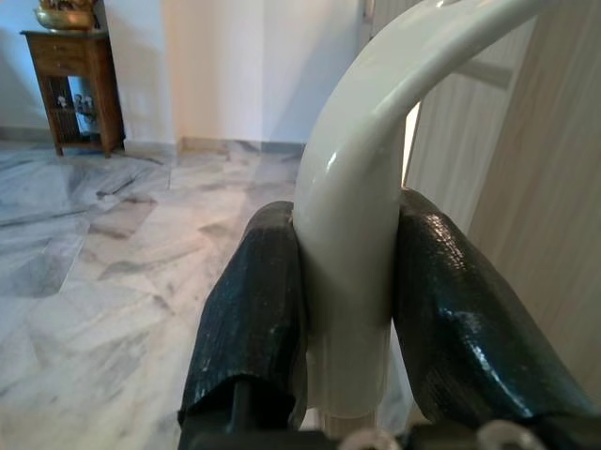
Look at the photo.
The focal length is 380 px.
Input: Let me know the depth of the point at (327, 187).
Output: 6.6 centimetres.
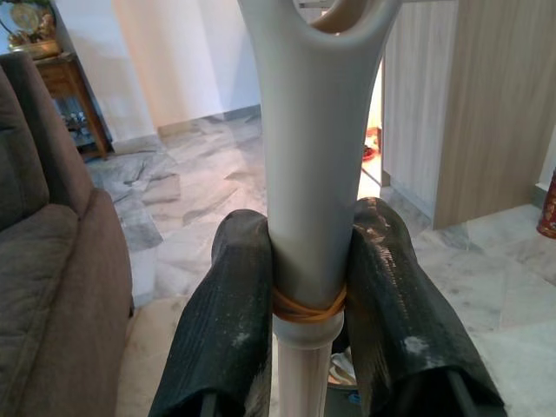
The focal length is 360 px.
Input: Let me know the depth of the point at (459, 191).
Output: 127.9 centimetres.
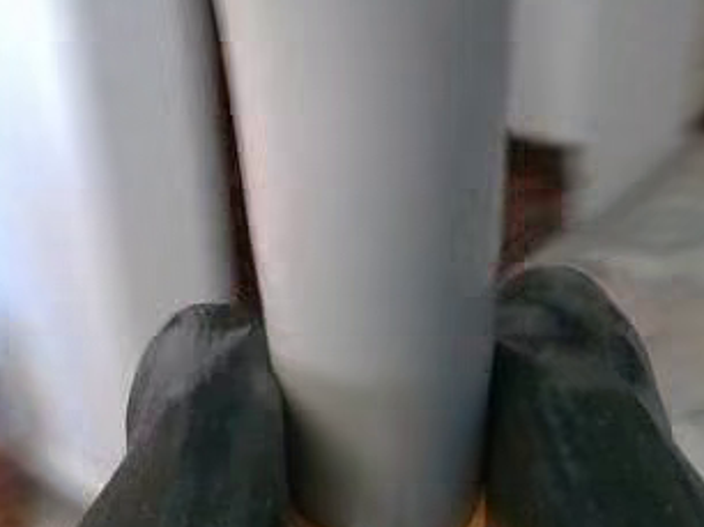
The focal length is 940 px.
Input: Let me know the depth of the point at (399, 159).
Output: 6.9 centimetres.
